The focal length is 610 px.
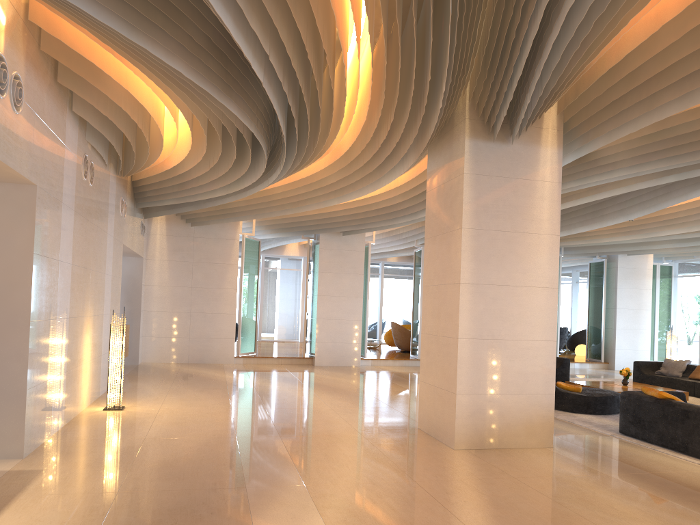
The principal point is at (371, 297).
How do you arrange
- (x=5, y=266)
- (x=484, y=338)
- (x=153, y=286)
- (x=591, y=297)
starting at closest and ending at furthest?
(x=5, y=266), (x=484, y=338), (x=153, y=286), (x=591, y=297)

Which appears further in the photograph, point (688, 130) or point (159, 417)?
point (159, 417)

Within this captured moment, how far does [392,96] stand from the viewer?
7.21 metres

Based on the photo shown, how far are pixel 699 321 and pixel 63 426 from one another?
707 inches

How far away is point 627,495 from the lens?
530cm

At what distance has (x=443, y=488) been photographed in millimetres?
5293

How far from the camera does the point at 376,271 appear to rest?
80.4ft

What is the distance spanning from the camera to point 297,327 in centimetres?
2367

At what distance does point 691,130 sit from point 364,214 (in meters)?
7.97

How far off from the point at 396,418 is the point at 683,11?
597 cm

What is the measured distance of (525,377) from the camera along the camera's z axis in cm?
704

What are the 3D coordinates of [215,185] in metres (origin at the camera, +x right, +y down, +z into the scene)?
(-2.76, -1.99, 10.78)

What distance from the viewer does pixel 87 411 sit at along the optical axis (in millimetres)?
8265

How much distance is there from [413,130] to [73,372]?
5209 millimetres

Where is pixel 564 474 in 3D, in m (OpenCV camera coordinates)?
(1.89, 1.73, 5.94)

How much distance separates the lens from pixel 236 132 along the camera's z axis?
8198 millimetres

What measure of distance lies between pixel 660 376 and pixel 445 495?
10.0 metres

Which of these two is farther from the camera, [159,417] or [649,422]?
[159,417]

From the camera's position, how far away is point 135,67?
6.61 m

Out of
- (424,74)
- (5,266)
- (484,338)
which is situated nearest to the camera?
(5,266)

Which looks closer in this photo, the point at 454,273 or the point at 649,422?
the point at 454,273

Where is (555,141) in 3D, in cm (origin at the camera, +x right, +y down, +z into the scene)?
(218, -184, 718)

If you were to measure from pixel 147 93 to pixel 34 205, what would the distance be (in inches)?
97.5
